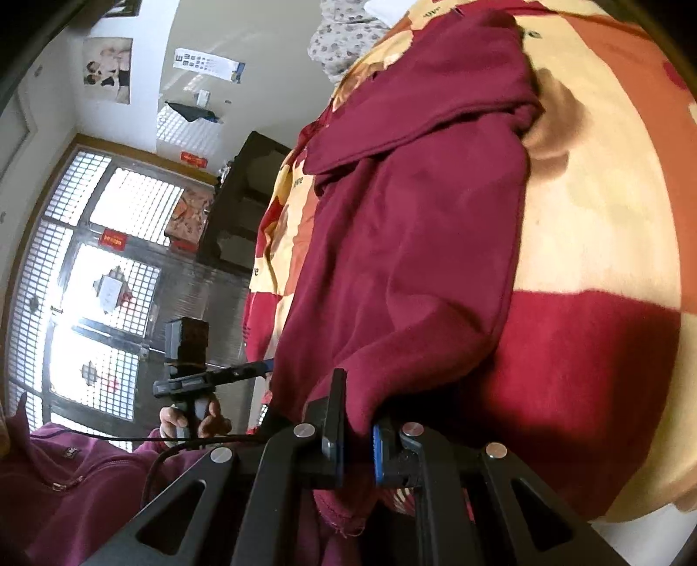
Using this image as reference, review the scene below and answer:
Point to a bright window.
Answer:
(100,270)

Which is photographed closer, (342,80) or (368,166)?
(368,166)

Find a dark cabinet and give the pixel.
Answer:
[244, 209]

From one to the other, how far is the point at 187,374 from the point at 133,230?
2412mm

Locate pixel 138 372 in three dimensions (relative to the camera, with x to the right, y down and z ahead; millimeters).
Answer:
(-1775, 541, 1695)

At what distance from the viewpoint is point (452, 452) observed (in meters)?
0.065

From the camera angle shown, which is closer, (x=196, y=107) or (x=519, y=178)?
(x=519, y=178)

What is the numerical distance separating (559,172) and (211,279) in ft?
8.469

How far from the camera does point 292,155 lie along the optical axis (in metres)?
0.609

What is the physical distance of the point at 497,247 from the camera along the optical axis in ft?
0.448

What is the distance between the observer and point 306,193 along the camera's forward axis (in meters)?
0.486

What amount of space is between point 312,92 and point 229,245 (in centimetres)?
140.0

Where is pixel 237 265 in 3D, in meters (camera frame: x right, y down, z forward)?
(-1.006, -0.385, 2.229)

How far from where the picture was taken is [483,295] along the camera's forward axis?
13.6cm

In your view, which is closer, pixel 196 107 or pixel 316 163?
pixel 316 163

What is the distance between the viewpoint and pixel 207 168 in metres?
2.065

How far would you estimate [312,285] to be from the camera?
0.277 m

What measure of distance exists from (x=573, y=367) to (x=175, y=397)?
0.392 meters

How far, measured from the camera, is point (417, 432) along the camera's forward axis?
0.077 m
